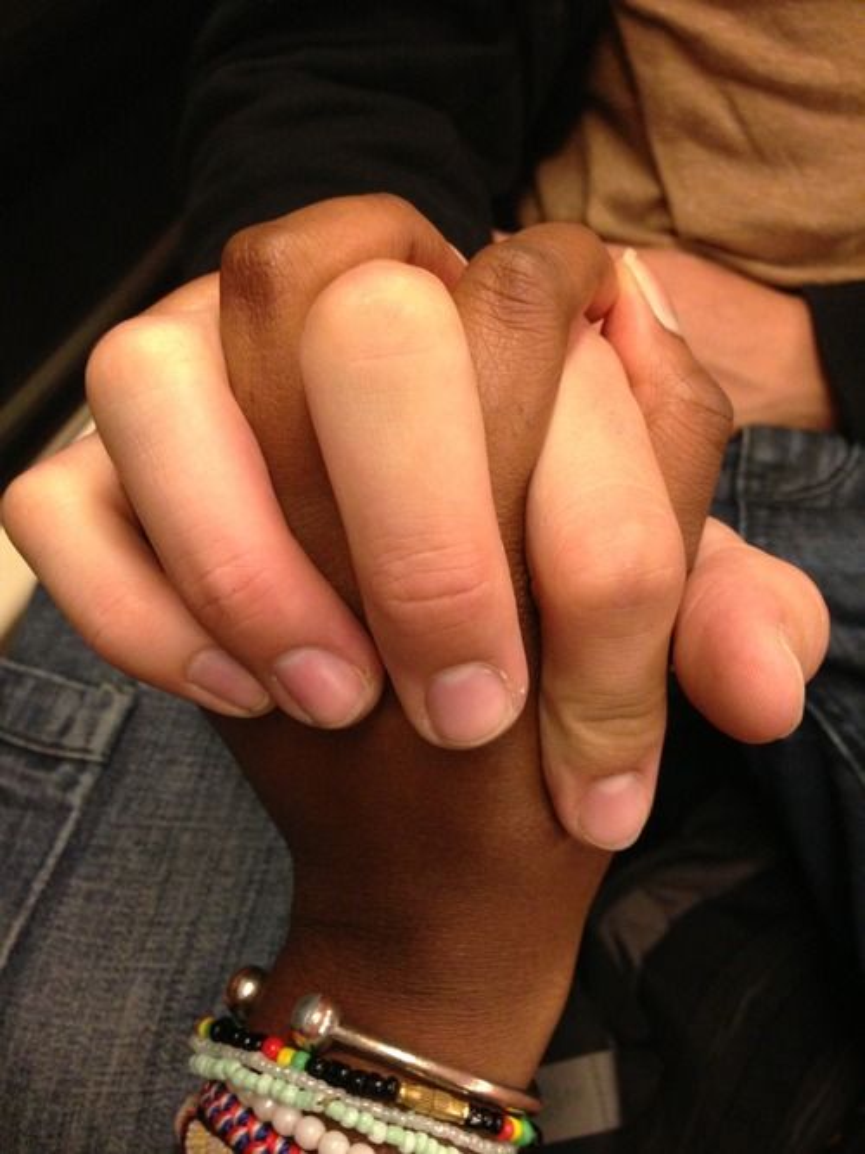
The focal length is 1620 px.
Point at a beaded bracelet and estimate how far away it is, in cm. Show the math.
Pixel: (376, 1083)
Endpoints: (199, 1025), (535, 1139)
Apparent span = √((535 - 199)² + (1139 - 1025)²) = 355 px
True span ≈ 6.2 cm
Distance = focal length × true span / apparent span = 1620 × 6.2 / 355 = 28.3 cm
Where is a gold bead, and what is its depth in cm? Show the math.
Pixel: (433, 1102)
Endpoints: (400, 1090), (467, 1115)
Apparent span = √((467 - 400)² + (1115 - 1090)²) = 72 px
True span ≈ 1.2 cm
Distance = focal length × true span / apparent span = 1620 × 1.2 / 72 = 27.0 cm
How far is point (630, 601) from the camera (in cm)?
25.0
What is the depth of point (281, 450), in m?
0.26
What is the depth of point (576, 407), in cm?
26.6
